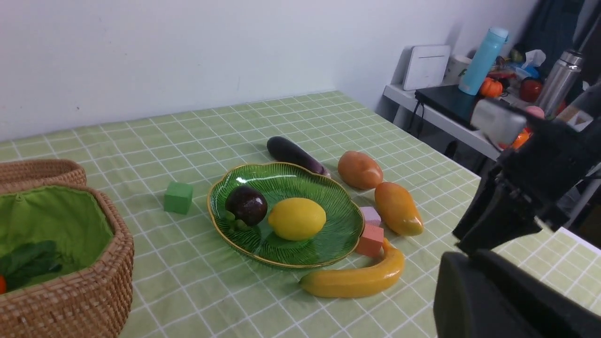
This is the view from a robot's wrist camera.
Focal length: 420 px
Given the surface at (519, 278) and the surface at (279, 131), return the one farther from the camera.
The surface at (279, 131)
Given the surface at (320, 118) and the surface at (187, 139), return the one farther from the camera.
The surface at (320, 118)
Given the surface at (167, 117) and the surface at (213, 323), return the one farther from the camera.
The surface at (167, 117)
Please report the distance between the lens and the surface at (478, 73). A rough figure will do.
136 centimeters
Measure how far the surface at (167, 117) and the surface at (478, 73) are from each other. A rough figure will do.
98 centimeters
